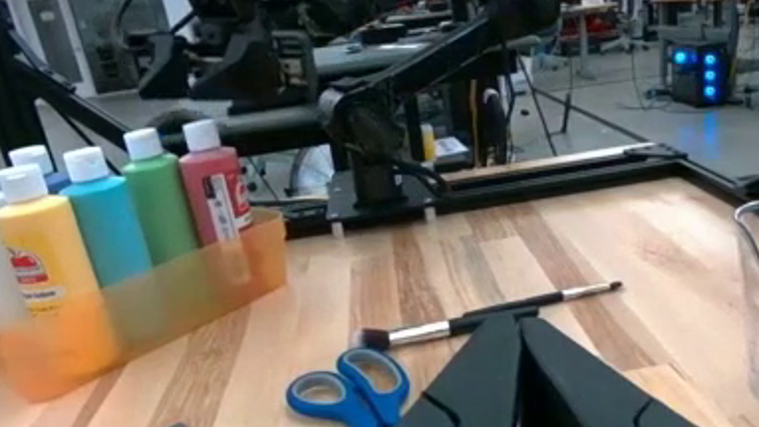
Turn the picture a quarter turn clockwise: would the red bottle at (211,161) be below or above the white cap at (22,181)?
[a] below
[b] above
[a]
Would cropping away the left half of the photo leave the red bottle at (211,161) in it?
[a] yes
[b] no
[b]
